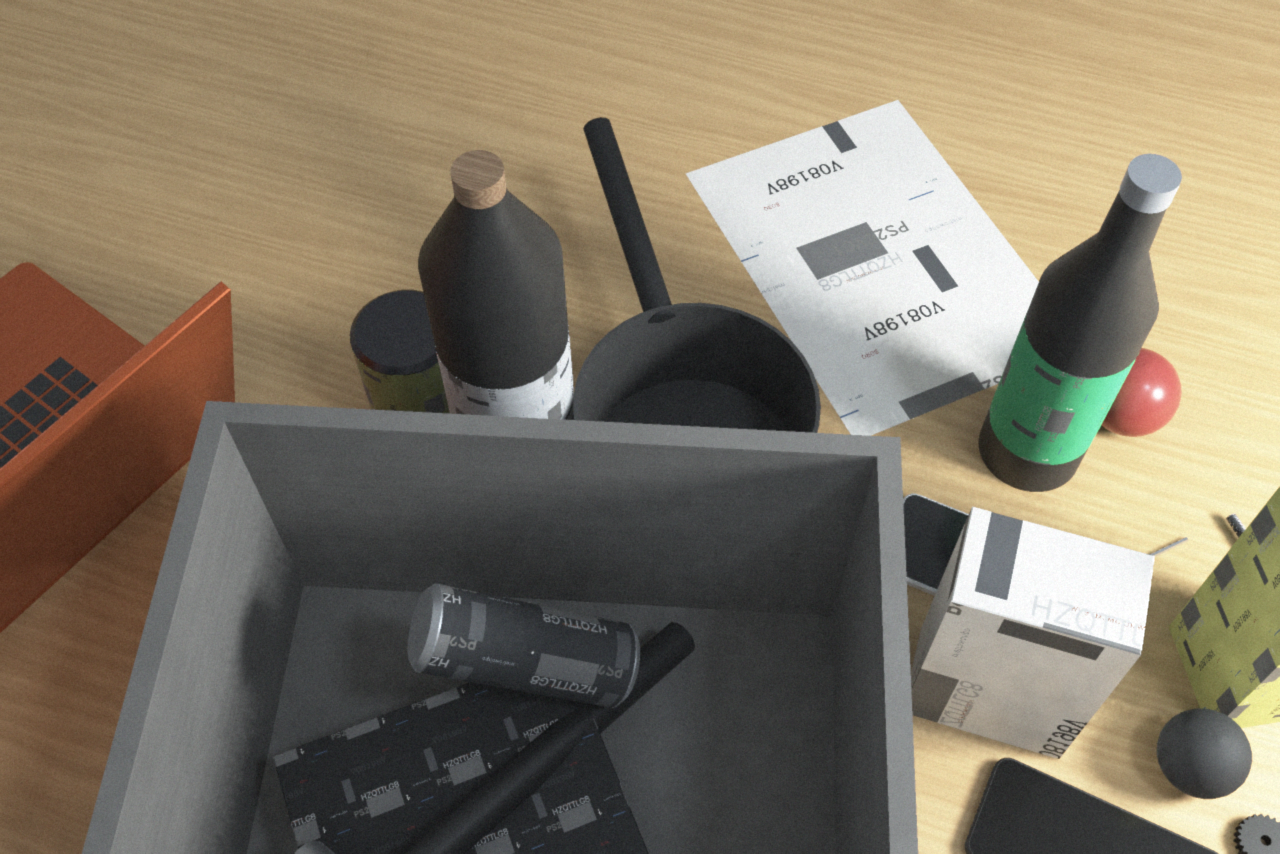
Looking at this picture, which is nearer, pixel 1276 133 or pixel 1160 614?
pixel 1160 614

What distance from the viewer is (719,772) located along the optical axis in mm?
901

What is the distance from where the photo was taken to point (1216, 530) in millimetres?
998

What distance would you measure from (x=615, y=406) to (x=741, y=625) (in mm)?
201

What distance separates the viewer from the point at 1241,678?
86.4cm

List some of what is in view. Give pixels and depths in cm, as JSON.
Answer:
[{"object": "bottle", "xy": [1079, 339], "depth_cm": 86.0}]

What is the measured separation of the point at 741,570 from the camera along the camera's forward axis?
909 mm

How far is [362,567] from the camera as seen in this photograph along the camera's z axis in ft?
3.091

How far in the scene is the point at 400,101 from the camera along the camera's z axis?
123.0 centimetres

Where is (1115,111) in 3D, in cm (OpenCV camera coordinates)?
(42.2, -28.0, 122.1)

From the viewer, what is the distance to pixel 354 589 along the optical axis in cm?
97.2

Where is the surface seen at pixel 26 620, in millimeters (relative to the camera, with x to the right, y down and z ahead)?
(-429, 135, 963)

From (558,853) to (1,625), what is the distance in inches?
16.92

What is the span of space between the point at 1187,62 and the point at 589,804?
2.877 feet

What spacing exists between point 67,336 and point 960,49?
81.3cm

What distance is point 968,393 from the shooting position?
1062mm

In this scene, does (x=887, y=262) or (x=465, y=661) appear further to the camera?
(x=887, y=262)

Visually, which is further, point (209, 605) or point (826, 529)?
point (826, 529)
